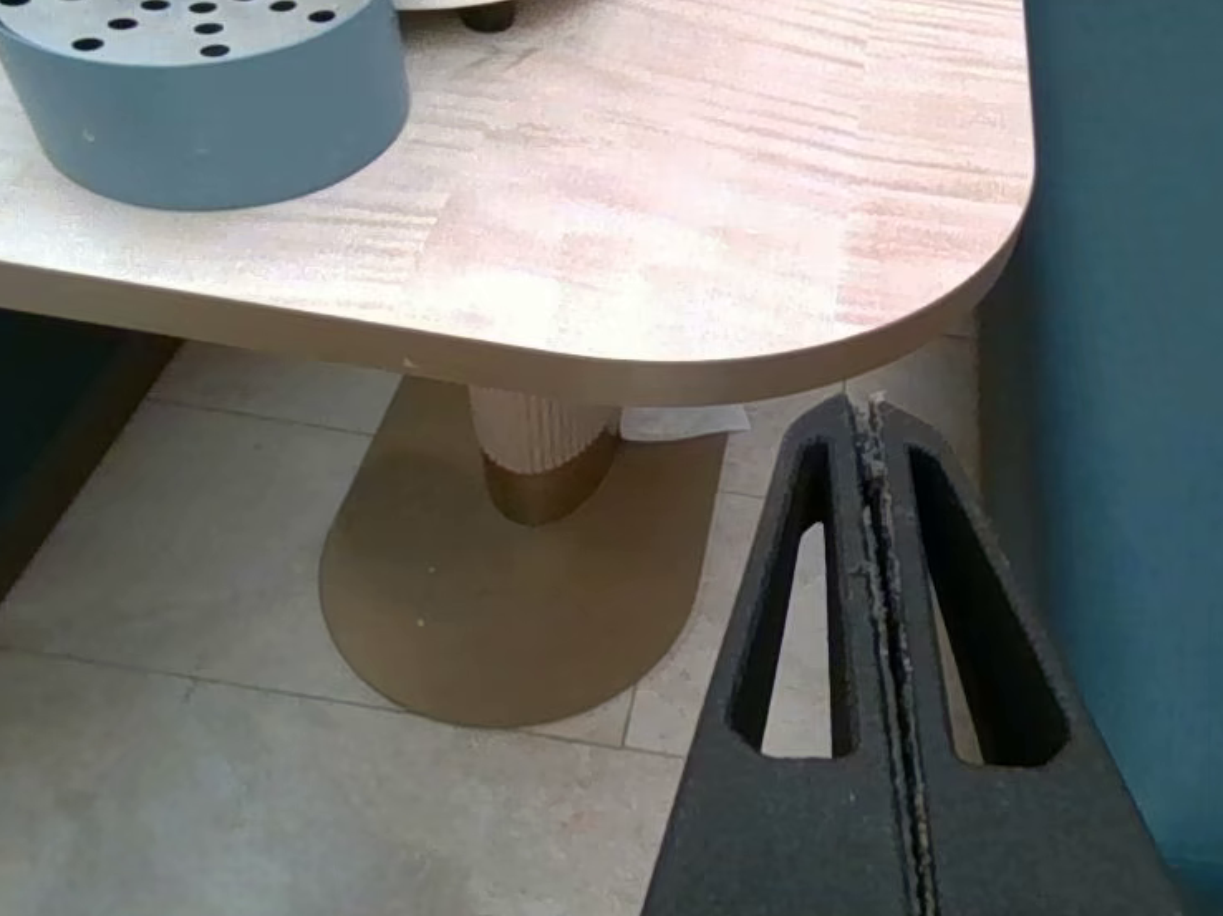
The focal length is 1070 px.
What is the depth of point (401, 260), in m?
0.332
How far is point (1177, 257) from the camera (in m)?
0.868
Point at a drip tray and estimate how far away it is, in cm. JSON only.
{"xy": [193, 42], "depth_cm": 30.7}
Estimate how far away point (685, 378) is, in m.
0.320
